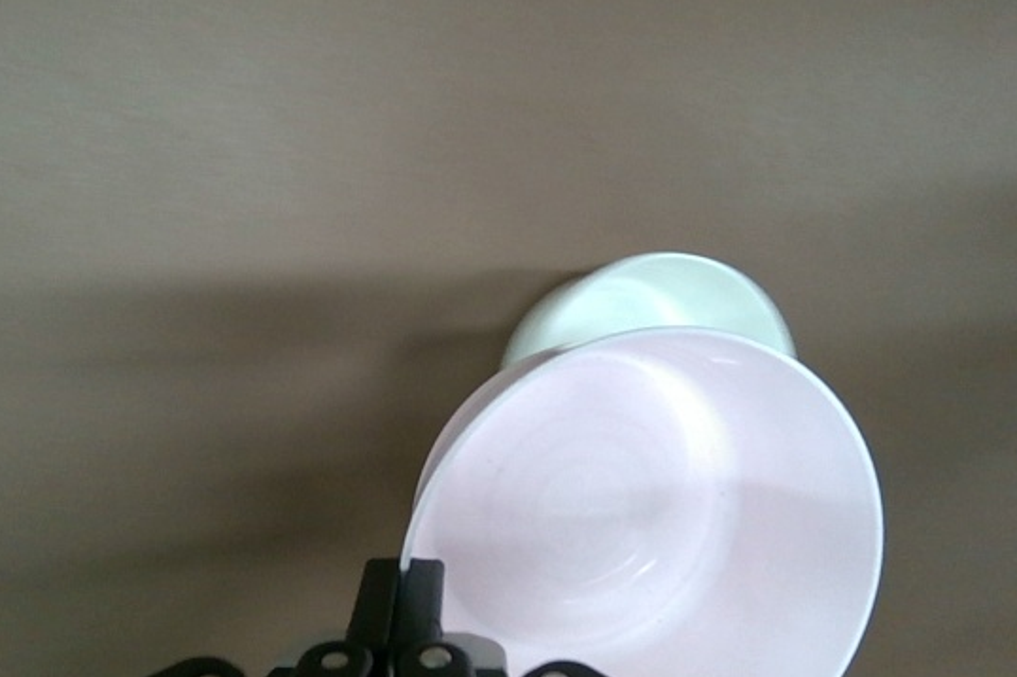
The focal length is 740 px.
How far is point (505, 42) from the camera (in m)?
0.28
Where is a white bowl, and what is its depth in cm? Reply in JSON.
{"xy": [651, 505], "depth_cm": 20.9}
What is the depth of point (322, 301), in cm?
27.8
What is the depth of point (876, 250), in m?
0.34
